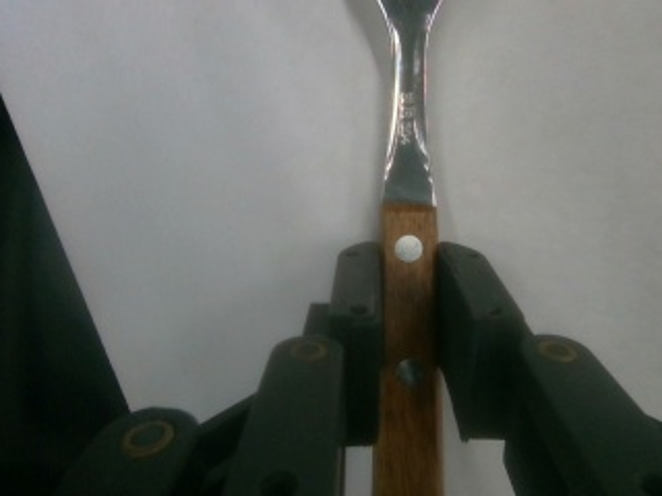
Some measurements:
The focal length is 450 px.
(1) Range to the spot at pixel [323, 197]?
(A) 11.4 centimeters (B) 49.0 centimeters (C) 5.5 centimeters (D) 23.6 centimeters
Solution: (A)
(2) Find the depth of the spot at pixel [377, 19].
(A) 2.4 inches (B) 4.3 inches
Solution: (B)
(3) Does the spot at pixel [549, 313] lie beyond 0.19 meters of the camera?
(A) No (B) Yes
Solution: (A)
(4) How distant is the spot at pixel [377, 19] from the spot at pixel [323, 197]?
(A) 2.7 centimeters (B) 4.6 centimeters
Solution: (B)
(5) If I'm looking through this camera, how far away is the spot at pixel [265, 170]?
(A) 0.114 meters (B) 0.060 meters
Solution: (A)
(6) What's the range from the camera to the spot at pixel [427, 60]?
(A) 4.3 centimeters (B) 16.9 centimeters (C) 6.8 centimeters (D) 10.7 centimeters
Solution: (D)
